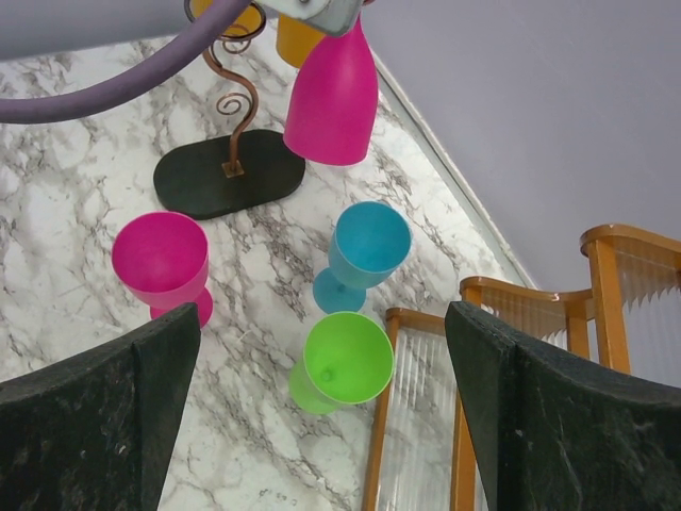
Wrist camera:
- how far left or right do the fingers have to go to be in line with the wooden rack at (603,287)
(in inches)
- Laterally, the wooden rack at (603,287) lies away from the gripper tips by 8.0 in right.
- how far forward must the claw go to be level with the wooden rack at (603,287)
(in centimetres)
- Counting only the direction the gripper points, the wooden rack at (603,287) is ahead of the jaw tips by 9.6 cm.
